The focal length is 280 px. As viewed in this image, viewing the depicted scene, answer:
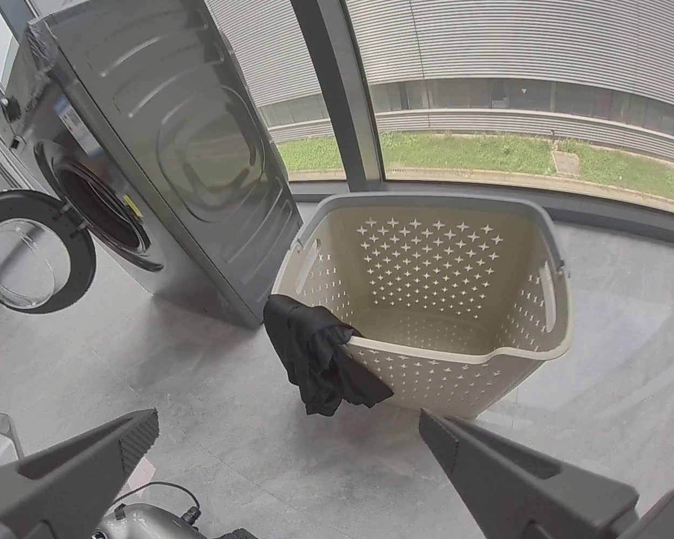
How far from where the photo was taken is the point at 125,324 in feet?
2.990

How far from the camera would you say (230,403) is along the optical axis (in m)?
0.643

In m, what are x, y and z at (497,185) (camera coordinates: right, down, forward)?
(0.529, -0.267, 0.855)

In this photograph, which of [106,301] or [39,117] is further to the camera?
[106,301]

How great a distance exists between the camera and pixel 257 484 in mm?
504

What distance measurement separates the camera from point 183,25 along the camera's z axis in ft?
1.268

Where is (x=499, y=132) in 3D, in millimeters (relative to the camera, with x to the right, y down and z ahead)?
(471, -380, 711)

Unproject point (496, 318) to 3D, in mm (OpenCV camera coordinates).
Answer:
(334, 99, 556)

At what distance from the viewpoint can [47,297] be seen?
59.8 cm

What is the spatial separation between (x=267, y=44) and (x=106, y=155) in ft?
2.091

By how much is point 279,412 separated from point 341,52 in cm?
88.8

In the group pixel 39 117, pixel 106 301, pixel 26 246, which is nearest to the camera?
pixel 39 117

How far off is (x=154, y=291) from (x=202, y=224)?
583mm

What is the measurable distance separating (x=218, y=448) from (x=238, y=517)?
0.171m

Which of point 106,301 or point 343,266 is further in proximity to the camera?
point 106,301

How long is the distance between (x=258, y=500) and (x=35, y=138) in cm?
93.5

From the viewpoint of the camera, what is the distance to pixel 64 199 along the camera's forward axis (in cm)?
57.4

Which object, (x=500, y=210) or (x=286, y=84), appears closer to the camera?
(x=500, y=210)

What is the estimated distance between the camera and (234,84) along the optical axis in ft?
1.770

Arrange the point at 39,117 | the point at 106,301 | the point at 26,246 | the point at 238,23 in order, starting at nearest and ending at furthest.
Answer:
the point at 39,117, the point at 26,246, the point at 238,23, the point at 106,301

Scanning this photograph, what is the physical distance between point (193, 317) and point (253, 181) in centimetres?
51.8

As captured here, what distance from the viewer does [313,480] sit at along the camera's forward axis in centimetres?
49.7

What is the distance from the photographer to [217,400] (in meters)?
0.651
